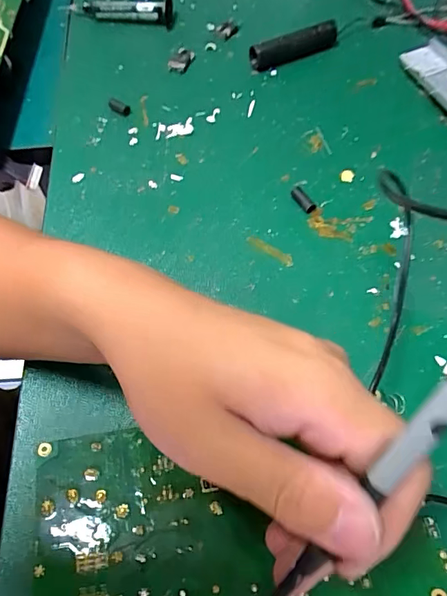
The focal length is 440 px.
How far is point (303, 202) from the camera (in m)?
0.339
